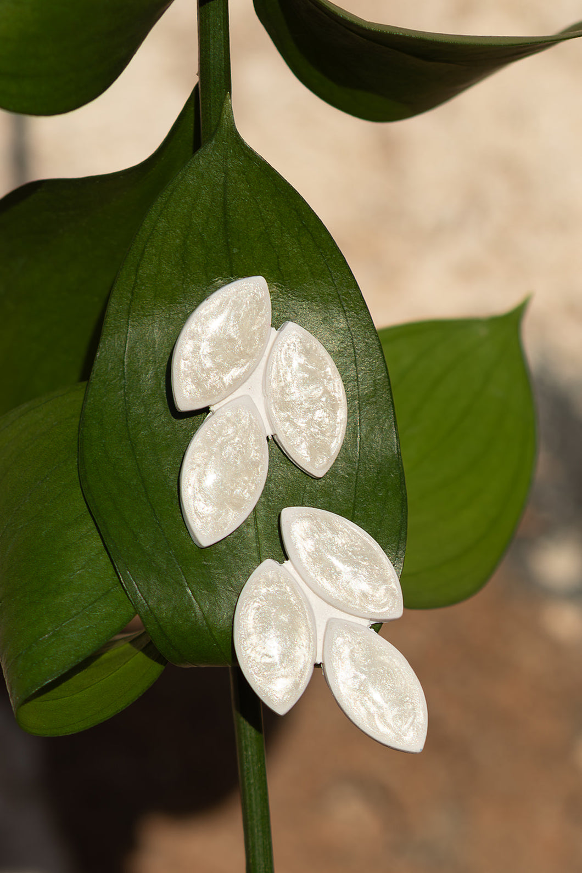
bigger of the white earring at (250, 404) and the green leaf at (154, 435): the green leaf
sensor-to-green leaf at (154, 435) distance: 170 millimeters
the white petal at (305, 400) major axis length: 23 millimeters
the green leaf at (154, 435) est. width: 43 millimeters
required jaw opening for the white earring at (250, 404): 25 millimeters
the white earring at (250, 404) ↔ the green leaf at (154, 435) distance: 14 millimeters
